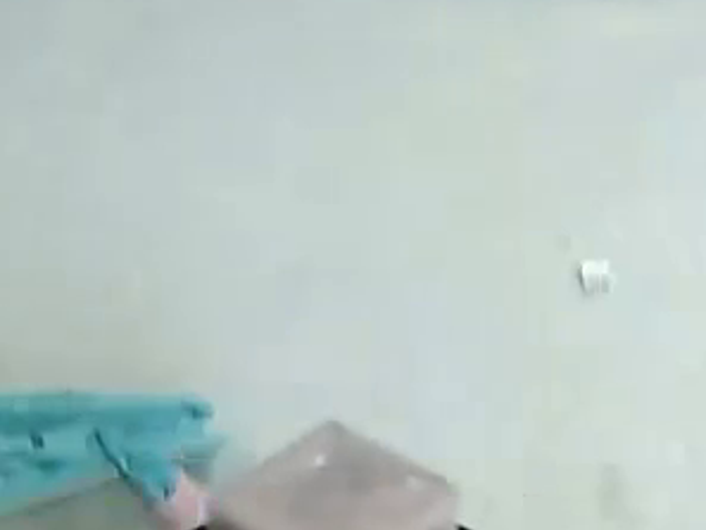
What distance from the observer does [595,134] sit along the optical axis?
460mm

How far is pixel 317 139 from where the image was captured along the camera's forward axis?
0.485m

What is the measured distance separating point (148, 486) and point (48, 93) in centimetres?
21.8

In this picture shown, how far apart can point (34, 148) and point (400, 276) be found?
0.190 m

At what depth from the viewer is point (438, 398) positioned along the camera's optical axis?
1.332 feet

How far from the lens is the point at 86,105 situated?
1.704ft

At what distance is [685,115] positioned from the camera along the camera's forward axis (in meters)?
0.457

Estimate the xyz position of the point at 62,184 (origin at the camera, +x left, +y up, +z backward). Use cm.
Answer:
(13.0, 3.6, -49.6)

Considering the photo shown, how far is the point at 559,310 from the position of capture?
418 mm

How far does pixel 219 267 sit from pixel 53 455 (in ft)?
0.336

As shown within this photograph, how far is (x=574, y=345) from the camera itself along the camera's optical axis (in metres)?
0.408

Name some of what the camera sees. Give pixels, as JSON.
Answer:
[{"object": "lilac eraser", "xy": [329, 507]}]

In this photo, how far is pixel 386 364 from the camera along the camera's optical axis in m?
0.418

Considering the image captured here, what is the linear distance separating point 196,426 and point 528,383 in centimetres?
13.1

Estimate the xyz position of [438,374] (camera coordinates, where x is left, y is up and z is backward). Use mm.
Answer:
(-33, -42, -412)
